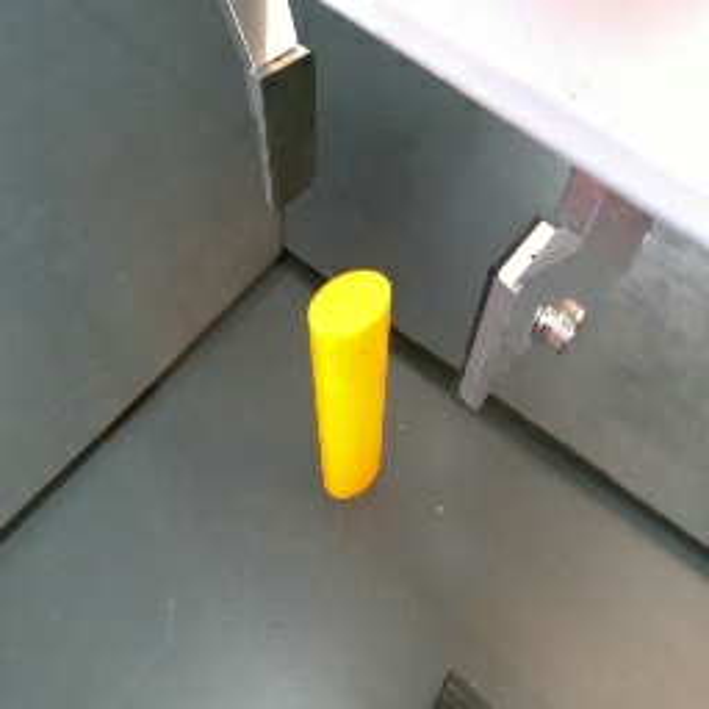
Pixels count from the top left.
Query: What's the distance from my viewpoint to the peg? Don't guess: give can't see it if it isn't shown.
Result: 17.6 cm
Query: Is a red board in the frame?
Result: nope
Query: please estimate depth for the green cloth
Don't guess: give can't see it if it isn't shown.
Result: can't see it
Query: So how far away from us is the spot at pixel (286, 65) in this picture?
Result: 14.0 cm
